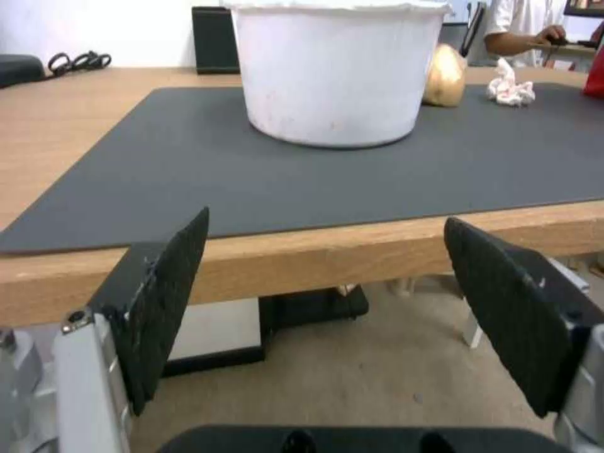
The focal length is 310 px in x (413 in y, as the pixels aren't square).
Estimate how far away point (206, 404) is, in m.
1.023
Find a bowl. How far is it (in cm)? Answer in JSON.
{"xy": [337, 68], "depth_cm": 25.6}
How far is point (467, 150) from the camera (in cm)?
30.1
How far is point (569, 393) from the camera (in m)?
0.073
